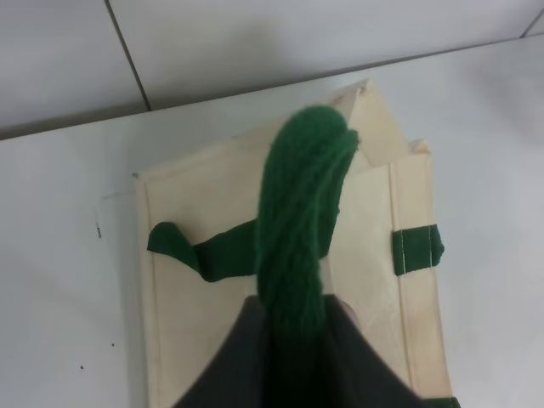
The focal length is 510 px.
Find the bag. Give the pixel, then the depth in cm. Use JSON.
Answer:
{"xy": [374, 221], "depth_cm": 45.5}

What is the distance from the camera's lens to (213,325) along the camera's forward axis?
450 mm

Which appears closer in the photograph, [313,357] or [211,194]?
[313,357]

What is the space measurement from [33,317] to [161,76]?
9.60 inches

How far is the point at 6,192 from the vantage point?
473 millimetres

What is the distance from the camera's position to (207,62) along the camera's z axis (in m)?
0.479

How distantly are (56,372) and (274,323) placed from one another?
0.409m

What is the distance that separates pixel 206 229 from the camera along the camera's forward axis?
45.7 centimetres

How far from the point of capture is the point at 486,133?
19.96 inches

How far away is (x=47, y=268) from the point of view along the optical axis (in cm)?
45.9

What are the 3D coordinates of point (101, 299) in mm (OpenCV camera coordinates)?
(-154, 81, 455)

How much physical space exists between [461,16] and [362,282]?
26.6cm

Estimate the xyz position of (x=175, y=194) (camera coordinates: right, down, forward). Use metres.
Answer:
(-0.093, -0.012, 0.476)

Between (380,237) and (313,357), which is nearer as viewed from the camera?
(313,357)

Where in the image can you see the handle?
[297, 213]

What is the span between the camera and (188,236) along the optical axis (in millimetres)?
460

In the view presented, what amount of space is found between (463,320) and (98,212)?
34.3 cm

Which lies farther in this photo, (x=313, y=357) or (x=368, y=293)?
(x=368, y=293)

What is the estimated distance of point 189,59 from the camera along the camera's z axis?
470 mm
